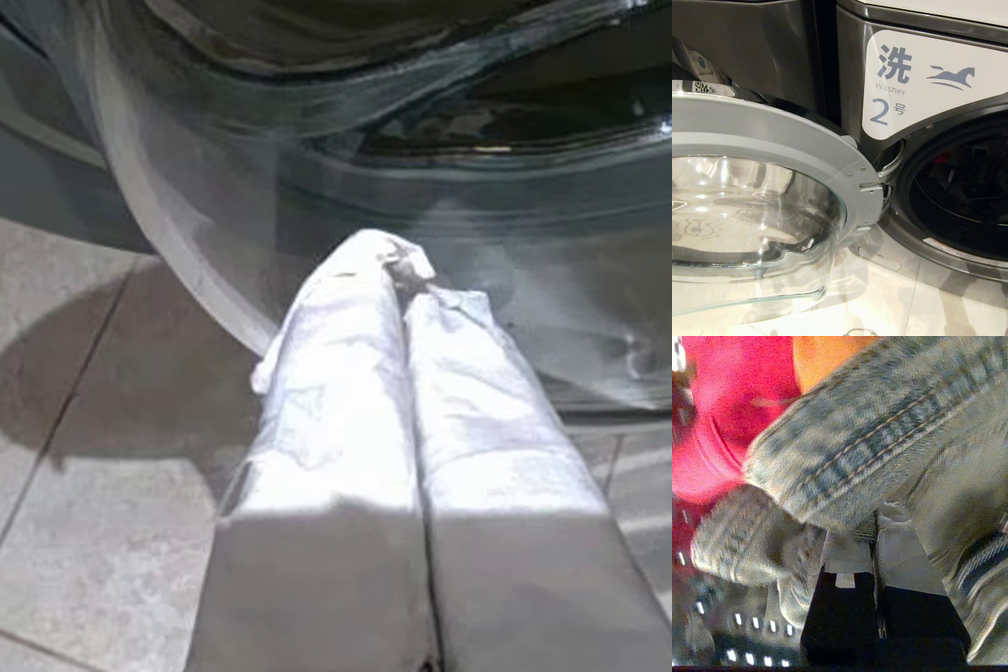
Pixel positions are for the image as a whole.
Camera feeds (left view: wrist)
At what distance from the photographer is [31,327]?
2.769ft

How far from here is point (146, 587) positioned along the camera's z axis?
2.547ft

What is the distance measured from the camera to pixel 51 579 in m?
0.776

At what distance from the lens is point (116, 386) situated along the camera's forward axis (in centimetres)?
83.0

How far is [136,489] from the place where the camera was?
0.802 m
